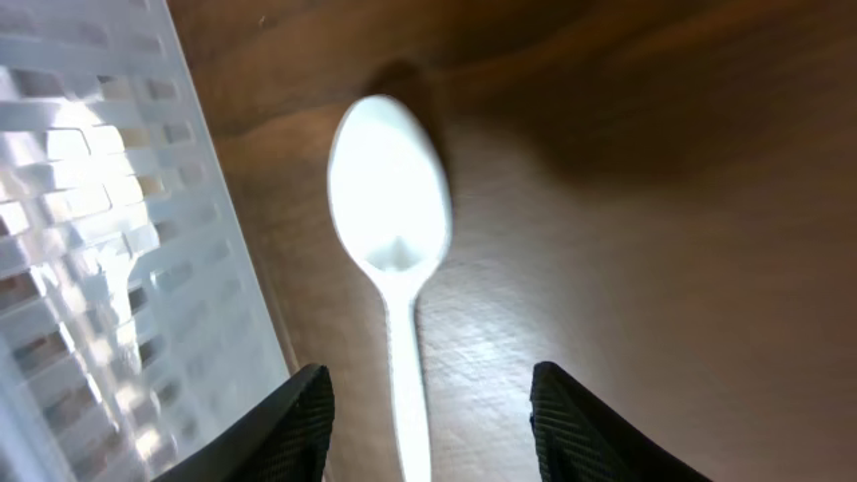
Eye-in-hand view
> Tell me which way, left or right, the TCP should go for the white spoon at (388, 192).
Left.
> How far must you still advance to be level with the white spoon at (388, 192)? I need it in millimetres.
About 62 millimetres.
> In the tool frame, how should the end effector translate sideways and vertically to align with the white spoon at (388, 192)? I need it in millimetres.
Left by 12 millimetres, up by 27 millimetres.
